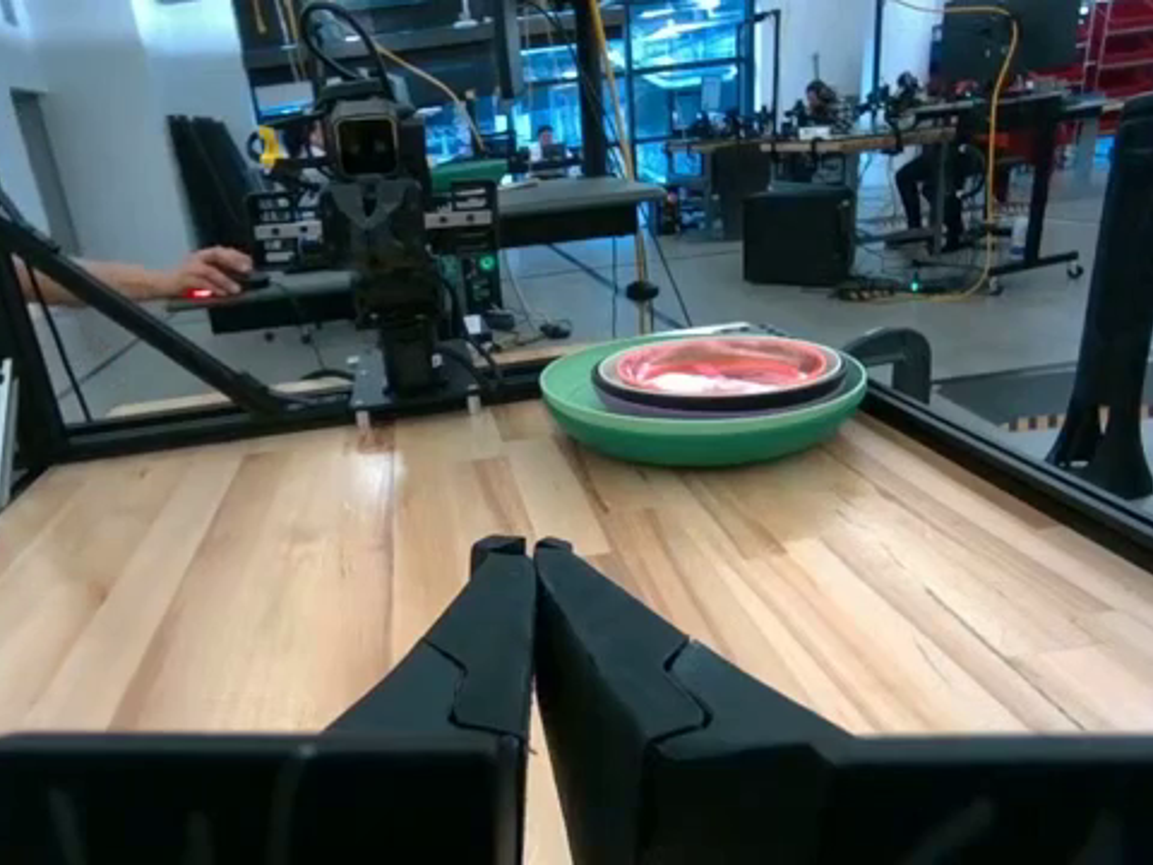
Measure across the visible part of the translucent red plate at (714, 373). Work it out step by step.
Actual size ≈ 17.8 cm
Edges: (594, 373), (841, 373)
Size in the image = 841 − 594 = 247 px
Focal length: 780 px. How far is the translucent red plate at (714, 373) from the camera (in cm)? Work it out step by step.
Depth = focal length × actual size / size in the image = 780 × 17.8 / 247 = 56.2 cm
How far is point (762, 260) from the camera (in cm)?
489.0
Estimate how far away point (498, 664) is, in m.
0.071
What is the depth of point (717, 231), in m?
5.618
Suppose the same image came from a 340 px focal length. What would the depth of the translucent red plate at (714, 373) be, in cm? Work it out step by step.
Depth = focal length × actual size / size in the image = 340 × 17.8 / 247 = 24.5 cm
